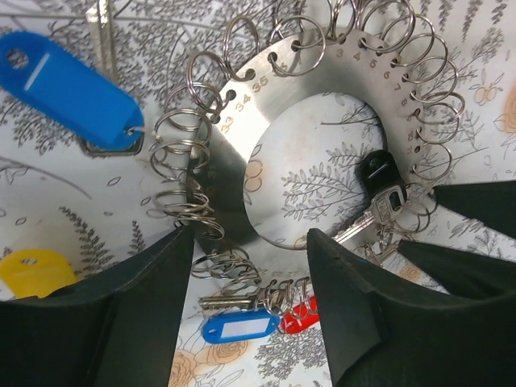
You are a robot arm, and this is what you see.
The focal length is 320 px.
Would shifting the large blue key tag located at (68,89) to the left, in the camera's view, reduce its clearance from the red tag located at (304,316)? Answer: No.
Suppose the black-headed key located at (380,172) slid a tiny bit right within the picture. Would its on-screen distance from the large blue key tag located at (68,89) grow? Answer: Yes.
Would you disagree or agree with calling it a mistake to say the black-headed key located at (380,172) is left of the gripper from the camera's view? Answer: Agree.
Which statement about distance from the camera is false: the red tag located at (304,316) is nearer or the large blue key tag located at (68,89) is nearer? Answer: The red tag is nearer.
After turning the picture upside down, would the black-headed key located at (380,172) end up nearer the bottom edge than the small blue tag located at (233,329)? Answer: Yes.
